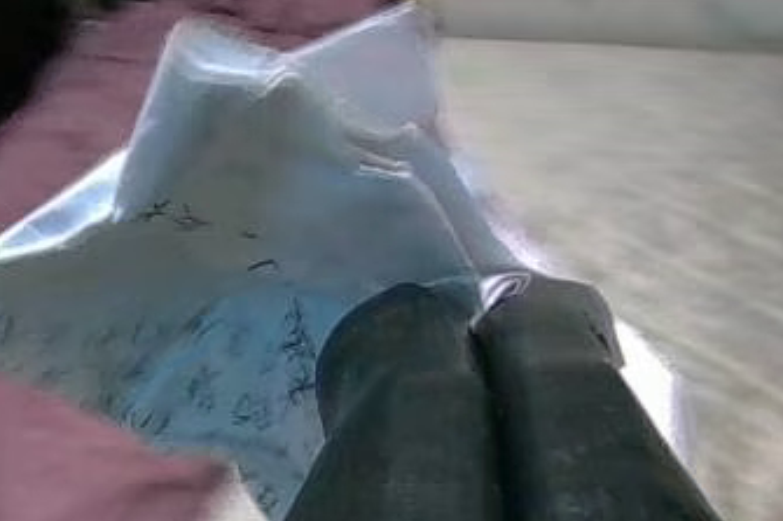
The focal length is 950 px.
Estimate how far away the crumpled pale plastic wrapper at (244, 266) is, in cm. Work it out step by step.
Physical span ≈ 5.6 cm
Edges: (98, 415), (434, 73)
Apparent span = sqrt((434 - 98)^2 + (415 - 73)^2) = 479 px
Distance = focal length * physical span / apparent span = 950 * 5.6 / 479 = 11.1 cm
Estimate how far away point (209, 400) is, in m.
0.114
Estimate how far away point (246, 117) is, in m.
0.089
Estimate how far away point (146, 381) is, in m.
0.111
